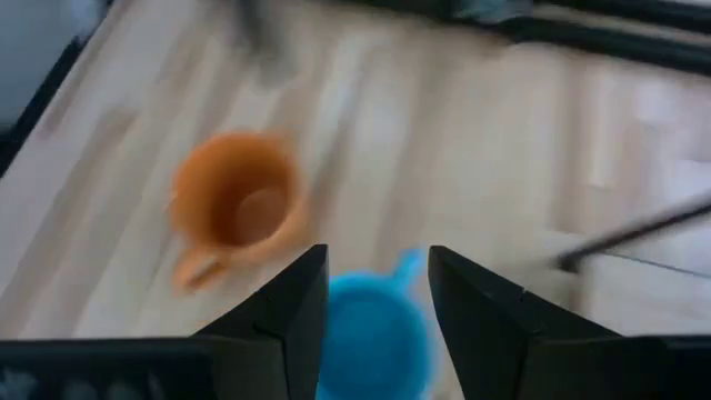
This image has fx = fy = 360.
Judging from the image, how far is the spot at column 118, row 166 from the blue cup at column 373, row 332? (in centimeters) 28.9 cm.
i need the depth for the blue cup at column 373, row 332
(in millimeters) 289 mm.
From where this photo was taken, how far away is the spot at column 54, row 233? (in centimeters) 33.0 cm.
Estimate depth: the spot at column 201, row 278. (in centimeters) 24.1 cm.
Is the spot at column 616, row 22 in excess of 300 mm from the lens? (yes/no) Yes.
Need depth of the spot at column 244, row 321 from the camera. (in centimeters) 6.1 cm.
